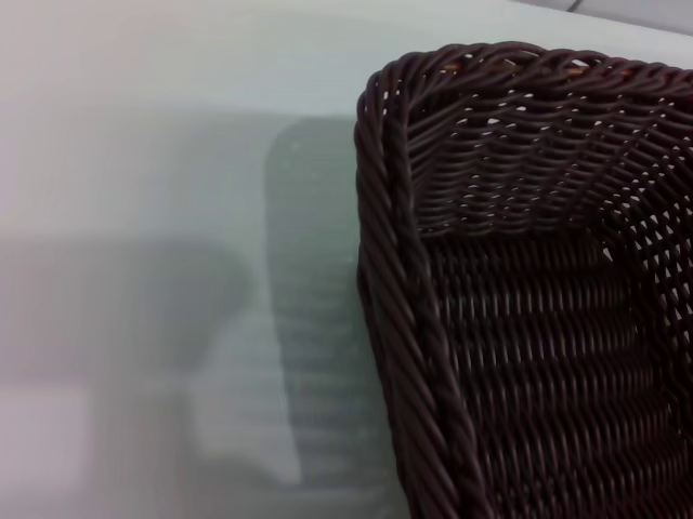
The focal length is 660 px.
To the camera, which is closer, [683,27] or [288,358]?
[288,358]

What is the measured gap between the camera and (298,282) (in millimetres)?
301

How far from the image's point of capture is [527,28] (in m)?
0.428

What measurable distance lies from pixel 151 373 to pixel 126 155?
3.93 inches

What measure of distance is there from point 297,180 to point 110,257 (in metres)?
0.095

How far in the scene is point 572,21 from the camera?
0.446 meters

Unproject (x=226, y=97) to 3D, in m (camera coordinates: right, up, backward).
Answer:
(-0.055, 0.081, -0.327)

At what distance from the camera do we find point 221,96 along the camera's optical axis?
0.326 meters

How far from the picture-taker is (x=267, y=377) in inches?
11.04

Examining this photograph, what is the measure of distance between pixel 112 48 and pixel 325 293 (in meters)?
0.155

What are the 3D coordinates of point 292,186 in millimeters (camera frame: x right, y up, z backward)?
(-22, 37, -319)

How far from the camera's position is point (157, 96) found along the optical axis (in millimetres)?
314

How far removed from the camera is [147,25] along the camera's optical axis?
0.328m

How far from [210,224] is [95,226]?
48 mm

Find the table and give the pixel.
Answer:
[162, 323]

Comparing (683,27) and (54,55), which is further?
(683,27)

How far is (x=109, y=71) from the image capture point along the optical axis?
0.310 metres
